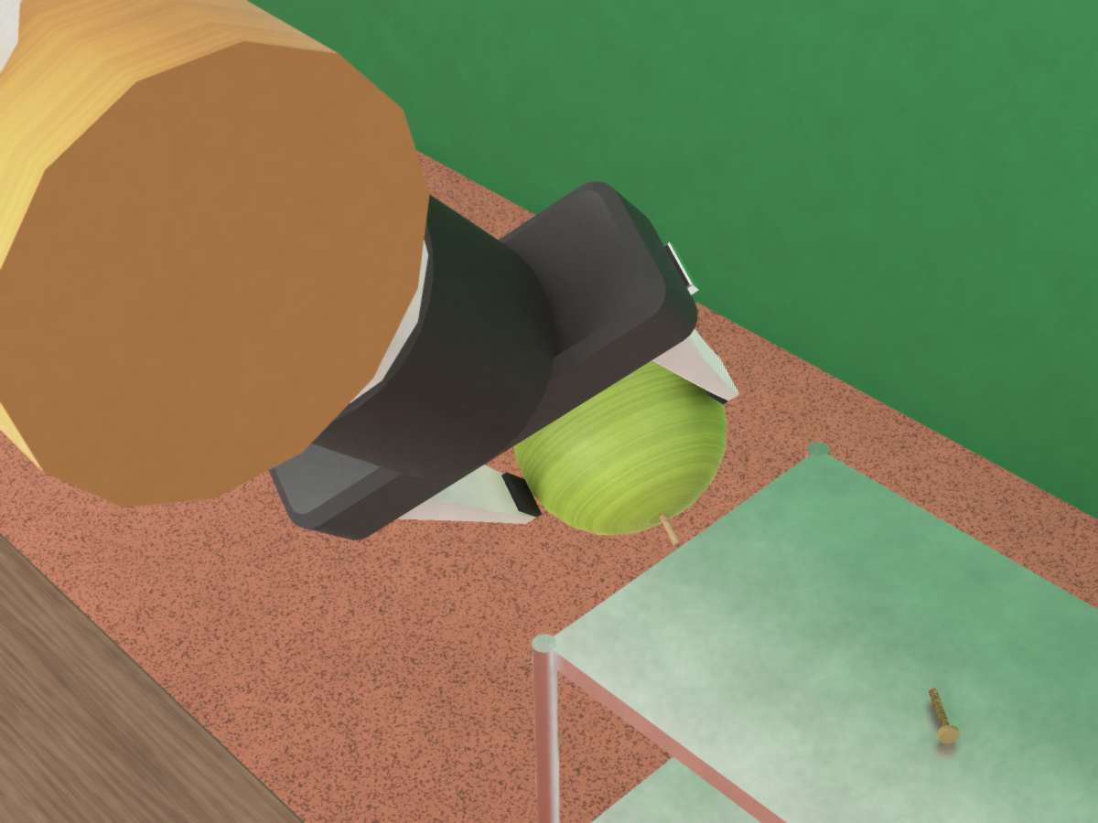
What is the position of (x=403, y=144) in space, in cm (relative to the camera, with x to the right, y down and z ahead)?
(-2.4, -4.5, 29.6)

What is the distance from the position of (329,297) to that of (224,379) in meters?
0.023

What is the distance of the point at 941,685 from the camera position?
1.213 metres

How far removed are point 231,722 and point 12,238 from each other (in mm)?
1986

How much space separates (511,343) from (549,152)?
2.603 m

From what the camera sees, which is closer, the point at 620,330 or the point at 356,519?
the point at 620,330

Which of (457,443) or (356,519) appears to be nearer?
(457,443)

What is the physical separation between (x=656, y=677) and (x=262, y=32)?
0.987 m

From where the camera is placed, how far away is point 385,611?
91.32 inches

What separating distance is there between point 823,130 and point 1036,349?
0.428 m

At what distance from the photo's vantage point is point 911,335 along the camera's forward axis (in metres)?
2.541

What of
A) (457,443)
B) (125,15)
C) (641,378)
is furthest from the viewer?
(641,378)

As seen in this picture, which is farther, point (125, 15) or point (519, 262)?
point (519, 262)

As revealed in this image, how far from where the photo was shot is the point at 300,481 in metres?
0.448

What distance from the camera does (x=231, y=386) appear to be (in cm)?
29.5

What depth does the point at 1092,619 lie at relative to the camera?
4.134ft

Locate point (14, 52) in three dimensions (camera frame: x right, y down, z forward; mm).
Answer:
(-82, -55, 269)

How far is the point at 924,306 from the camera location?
249.8 cm

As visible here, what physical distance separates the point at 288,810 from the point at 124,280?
0.691 metres

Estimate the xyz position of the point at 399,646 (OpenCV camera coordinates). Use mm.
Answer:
(-192, 303, 2268)

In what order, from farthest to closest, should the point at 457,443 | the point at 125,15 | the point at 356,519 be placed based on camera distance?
the point at 356,519
the point at 457,443
the point at 125,15

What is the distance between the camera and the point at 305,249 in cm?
29.2

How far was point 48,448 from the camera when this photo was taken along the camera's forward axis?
0.275 meters
